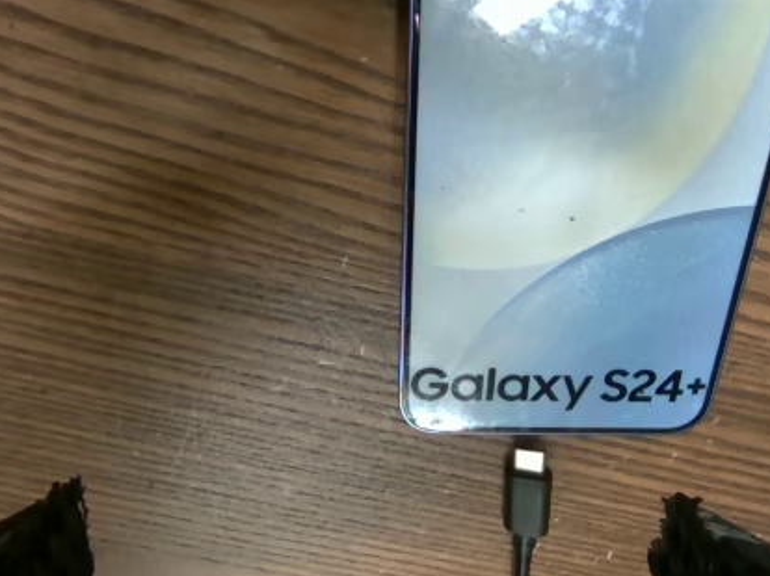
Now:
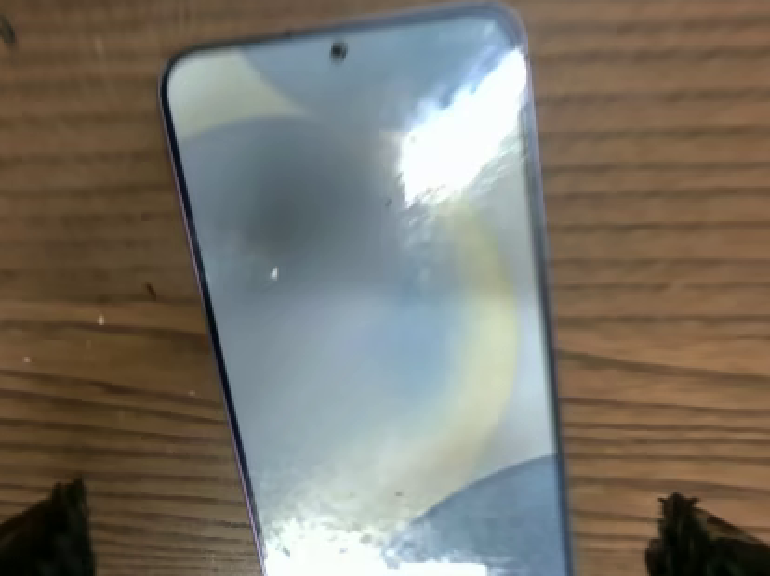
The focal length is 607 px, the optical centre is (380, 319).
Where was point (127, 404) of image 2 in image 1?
[287, 57]
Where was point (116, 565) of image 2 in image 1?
[239, 249]
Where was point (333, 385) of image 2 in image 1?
[537, 70]
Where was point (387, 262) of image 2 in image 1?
out of view
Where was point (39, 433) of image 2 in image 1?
[181, 75]
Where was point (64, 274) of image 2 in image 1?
out of view
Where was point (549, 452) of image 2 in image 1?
[750, 202]
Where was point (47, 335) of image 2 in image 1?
out of view
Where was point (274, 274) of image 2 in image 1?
out of view
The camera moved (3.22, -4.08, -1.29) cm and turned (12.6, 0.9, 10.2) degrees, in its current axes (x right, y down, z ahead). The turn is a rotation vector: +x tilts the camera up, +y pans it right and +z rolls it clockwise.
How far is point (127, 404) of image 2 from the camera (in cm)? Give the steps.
In image 1: (287, 57)
Lens distortion: small
Without the rotation = (287, 57) rotated by (-12.6, -0.9, -10.2) degrees = (253, 222)
Disparity in y = 222 - 404 = -182 px
Pixels from centre = 222 - 319 = -97 px
Depth = (focal length × move down - pixels from centre × move ahead) / disparity = (607 × (-4.08) - (-97) × (-1.29)) / (-182) = (-2476.56 - 125.13) / (-182) = -2601.69 / (-182) = 14.3 cm
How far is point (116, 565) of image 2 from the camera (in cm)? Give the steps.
In image 1: (239, 249)
Lens distortion: small
Without the rotation = (239, 249) rotated by (-12.6, -0.9, -10.2) degrees = (230, 410)
Disparity in y = 410 - 565 = -155 px
Pixels from centre = 410 - 319 = 91 px
Depth = (focal length × move down - pixels from centre × move ahead) / disparity = (607 × (-4.08) - 91 × (-1.29)) / (-155) = (-2476.56 - (-117.39)) / (-155) = -2359.17 / (-155) = 15.2 cm
